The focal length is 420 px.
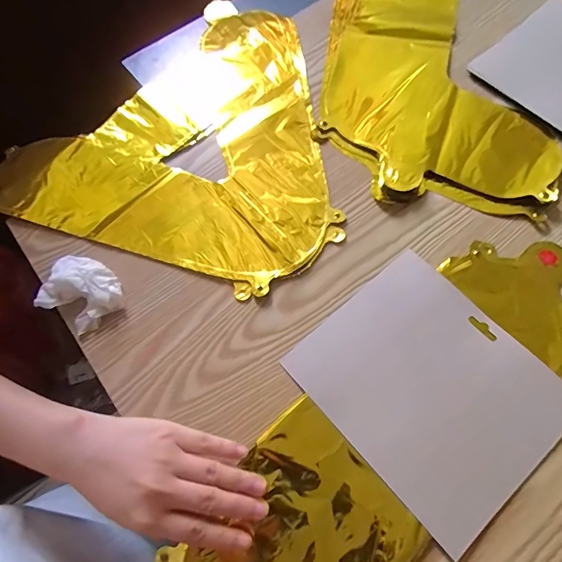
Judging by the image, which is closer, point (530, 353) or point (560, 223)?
point (530, 353)

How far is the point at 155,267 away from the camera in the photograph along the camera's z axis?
0.414 m

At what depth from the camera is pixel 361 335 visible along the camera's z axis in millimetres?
377

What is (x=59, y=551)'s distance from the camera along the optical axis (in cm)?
31.8

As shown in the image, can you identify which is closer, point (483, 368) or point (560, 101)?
point (483, 368)

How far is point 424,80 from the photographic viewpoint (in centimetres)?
48.7

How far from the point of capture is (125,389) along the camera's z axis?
1.191 feet

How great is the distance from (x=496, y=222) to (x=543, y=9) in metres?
0.323

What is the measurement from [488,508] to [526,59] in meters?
0.485

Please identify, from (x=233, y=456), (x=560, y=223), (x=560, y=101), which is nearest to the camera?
(x=233, y=456)

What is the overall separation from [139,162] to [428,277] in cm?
32.7

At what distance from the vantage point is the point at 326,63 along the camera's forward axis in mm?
511

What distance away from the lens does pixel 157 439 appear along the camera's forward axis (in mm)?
315

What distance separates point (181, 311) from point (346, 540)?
23.2 cm

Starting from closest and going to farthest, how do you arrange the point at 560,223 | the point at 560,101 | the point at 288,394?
1. the point at 288,394
2. the point at 560,223
3. the point at 560,101

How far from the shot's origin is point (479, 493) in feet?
1.055

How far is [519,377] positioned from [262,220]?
271 millimetres

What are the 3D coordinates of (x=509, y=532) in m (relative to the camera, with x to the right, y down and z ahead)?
(0.168, 0.185, 0.310)

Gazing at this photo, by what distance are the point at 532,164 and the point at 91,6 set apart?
85.1cm

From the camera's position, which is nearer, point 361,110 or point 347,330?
point 347,330

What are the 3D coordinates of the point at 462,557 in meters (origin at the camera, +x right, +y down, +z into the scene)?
(0.132, 0.200, 0.304)

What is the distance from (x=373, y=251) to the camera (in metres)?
0.406

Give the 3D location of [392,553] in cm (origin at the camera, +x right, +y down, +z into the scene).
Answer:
(8.1, 19.8, 30.5)
